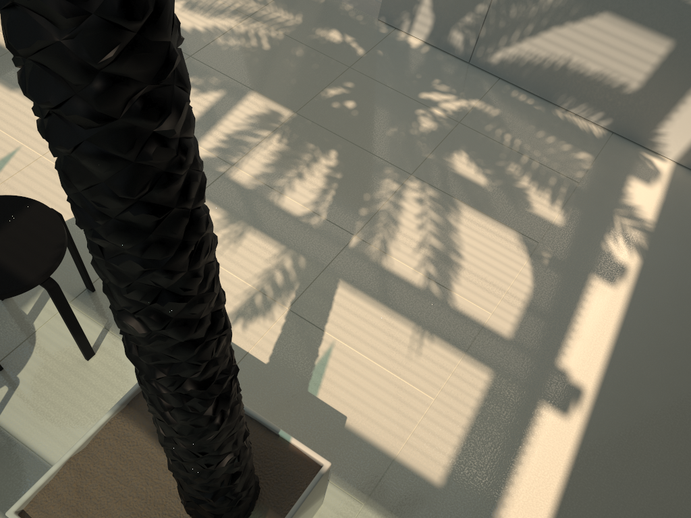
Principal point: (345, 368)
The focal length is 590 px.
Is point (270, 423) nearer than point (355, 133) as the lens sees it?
Yes

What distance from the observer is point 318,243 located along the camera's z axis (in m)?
4.23

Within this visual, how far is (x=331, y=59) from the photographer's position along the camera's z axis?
5.31 metres

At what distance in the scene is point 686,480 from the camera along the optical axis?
141 inches

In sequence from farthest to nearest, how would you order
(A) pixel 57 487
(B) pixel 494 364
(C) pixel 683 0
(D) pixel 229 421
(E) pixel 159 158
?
(C) pixel 683 0 → (B) pixel 494 364 → (A) pixel 57 487 → (D) pixel 229 421 → (E) pixel 159 158

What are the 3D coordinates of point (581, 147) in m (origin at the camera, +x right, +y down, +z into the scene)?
(2.02, -1.90, 5.05)

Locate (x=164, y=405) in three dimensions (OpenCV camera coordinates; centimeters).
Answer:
(-48, 10, 156)

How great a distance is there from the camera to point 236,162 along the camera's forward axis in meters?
4.55

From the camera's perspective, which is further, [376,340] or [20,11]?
[376,340]

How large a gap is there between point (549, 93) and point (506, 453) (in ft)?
11.6

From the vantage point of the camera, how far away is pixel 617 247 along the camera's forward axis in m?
4.50

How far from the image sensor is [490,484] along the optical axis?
3.45m

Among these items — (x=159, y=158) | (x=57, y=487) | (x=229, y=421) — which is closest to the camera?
(x=159, y=158)

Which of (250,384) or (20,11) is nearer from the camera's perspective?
(20,11)

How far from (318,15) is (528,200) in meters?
2.84

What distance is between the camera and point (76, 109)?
0.81m

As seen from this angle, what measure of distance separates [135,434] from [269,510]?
729mm

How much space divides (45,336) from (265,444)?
1.81m

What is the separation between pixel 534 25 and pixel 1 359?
4.91 m

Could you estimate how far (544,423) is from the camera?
3687mm

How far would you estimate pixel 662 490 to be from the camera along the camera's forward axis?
354 centimetres

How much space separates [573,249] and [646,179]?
1.15m

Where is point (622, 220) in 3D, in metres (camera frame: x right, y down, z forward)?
(2.19, -1.17, 4.65)
